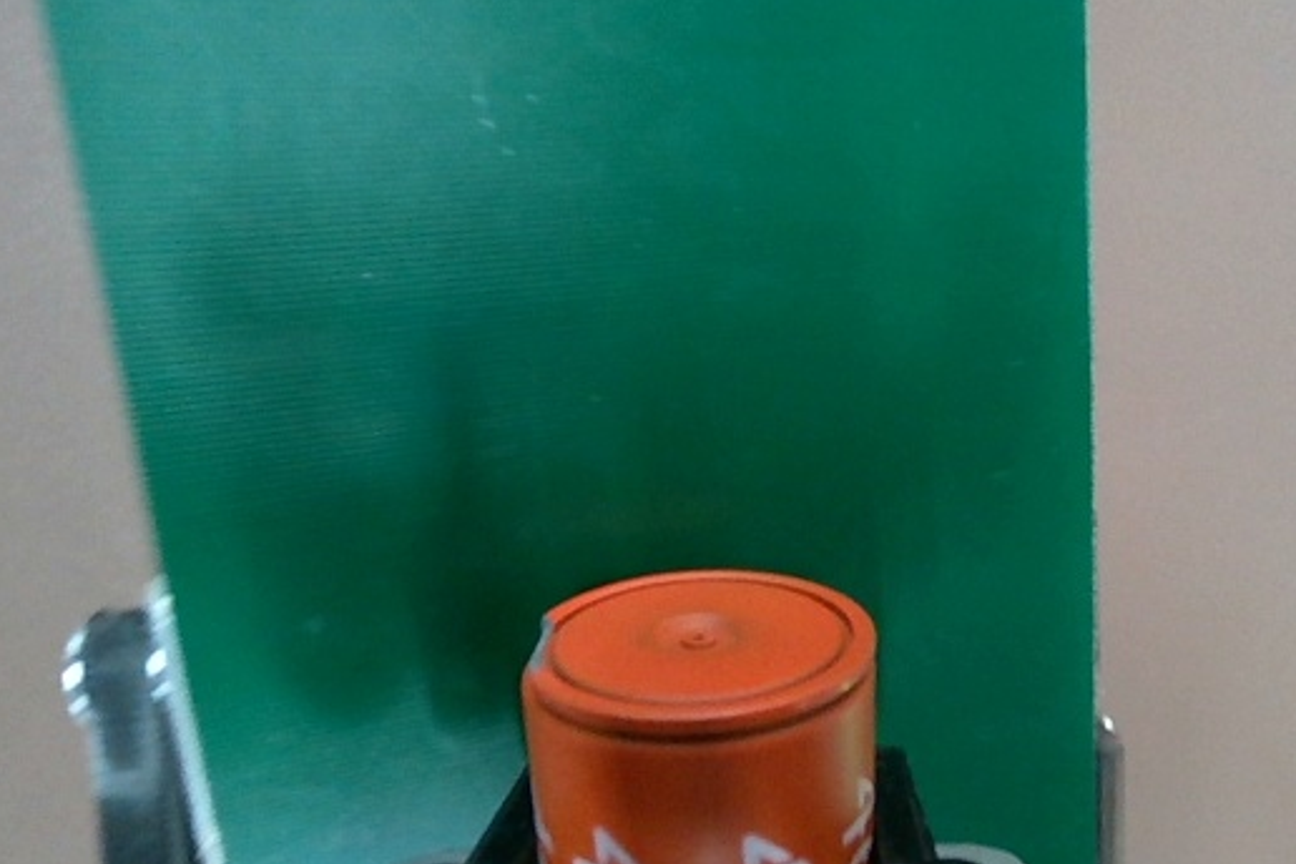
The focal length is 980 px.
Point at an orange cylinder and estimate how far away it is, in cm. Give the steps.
Location: (699, 704)
Opposite edges: (536, 798), (872, 798)
Size in the image = 872 - 536 = 336 px
Physical size ~ 4.0 cm
Depth = focal length * physical size / size in the image = 980 * 4.0 / 336 = 11.7 cm
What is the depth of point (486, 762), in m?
0.153
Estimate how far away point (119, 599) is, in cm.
20.1
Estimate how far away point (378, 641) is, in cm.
14.7
